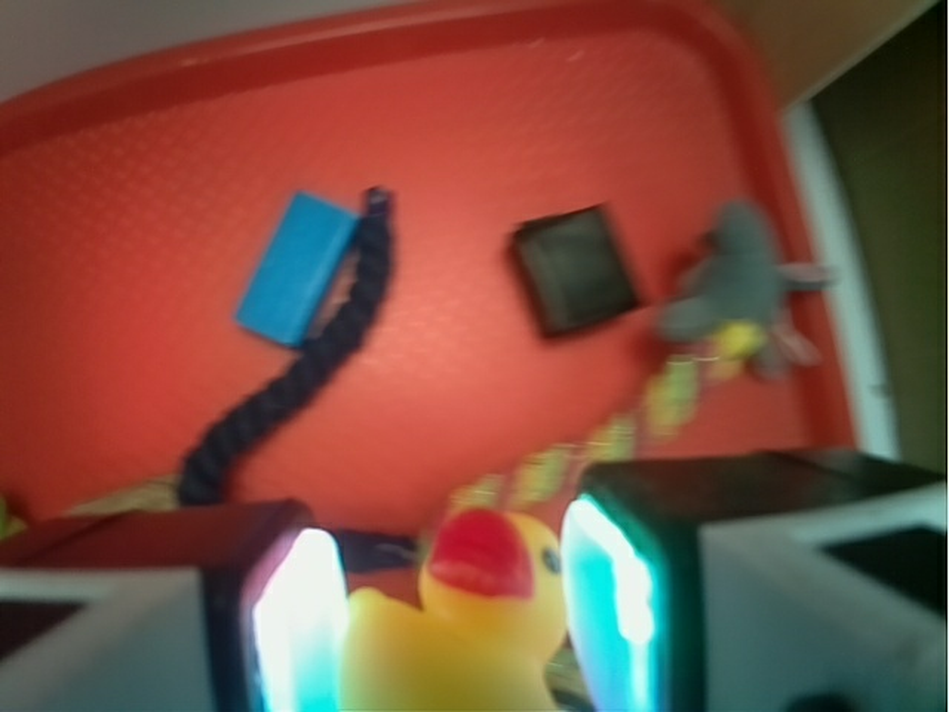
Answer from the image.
Operator: Edge to edge, how wide is the blue block at (297, 266)?
Robot: approx. 3.3cm
Operator: What is the longest dimension of the blue block at (297, 266)?
Robot: approx. 6.8cm
Operator: Checking: how far is the blue block at (297, 266) from my camera right now?
Robot: approx. 21.6cm
